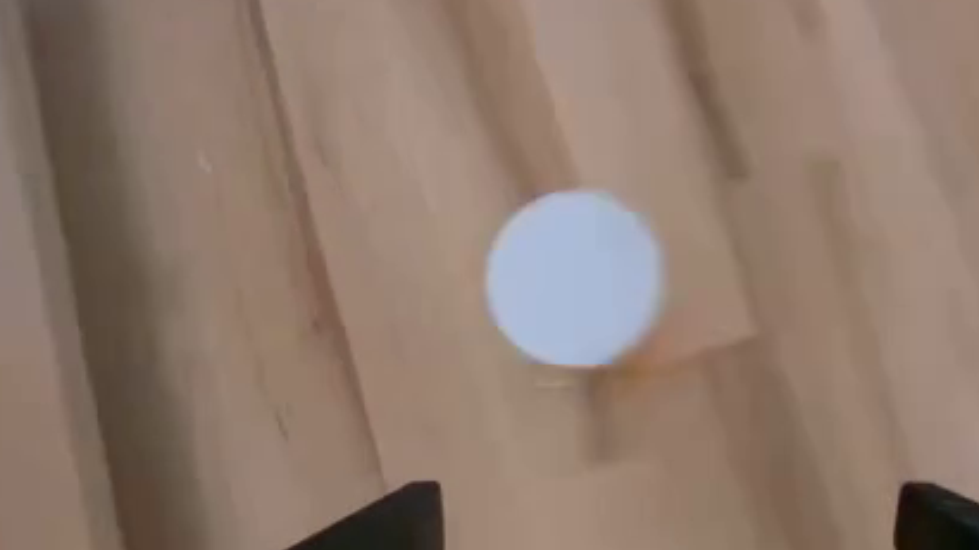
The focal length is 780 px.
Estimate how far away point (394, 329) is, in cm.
26.9
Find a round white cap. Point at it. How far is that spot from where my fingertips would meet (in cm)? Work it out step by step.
Where the fingertips would meet: pixel (683, 511), depth ≈ 10.9 cm
Round white cap: pixel (577, 263), depth ≈ 19.5 cm
Ahead = object depth - fingertip depth = 19.5 - 10.9 = 8.6 cm
Right of the fingertips ≈ -1.8 cm
Down from the fingertips ≈ -4.8 cm
Distance = sqrt(ahead^2 + right^2 + down^2) = sqrt(8.6^2 + (-1.8)^2 + (-4.8)^2) = 10.0 cm
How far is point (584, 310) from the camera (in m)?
0.194
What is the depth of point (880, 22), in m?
0.259
